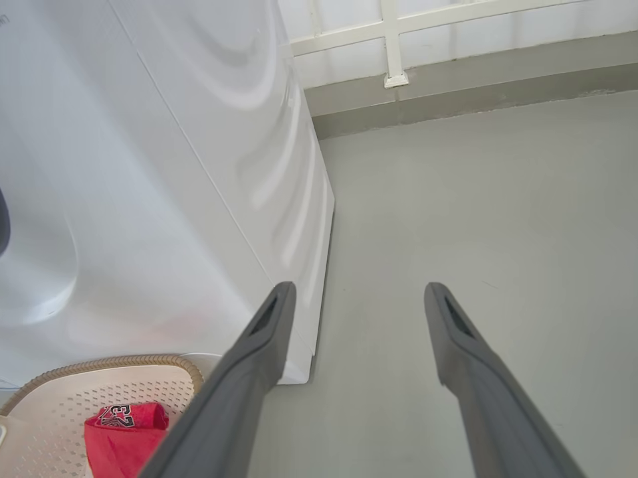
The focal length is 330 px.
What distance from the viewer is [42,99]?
19.2cm

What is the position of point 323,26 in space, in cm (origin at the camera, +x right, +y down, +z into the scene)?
(1.5, -62.5, 95.0)

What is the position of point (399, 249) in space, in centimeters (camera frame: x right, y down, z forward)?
(15.3, 2.0, 61.2)

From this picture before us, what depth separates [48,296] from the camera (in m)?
0.38

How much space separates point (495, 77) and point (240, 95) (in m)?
0.83

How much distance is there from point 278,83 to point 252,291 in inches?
12.04

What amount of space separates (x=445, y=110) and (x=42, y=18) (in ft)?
3.00

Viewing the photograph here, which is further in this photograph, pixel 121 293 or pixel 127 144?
pixel 121 293

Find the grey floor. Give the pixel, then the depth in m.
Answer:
(555, 218), 0.553 m

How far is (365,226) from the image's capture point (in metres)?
0.68

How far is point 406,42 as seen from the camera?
99.5cm

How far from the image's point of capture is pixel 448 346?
0.249 ft

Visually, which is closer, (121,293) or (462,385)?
(462,385)

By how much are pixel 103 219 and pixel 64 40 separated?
126mm

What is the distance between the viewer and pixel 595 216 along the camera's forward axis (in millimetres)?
530

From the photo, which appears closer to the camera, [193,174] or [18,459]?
[193,174]

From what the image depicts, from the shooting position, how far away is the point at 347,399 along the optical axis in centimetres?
44.6

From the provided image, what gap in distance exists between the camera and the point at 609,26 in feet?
2.92
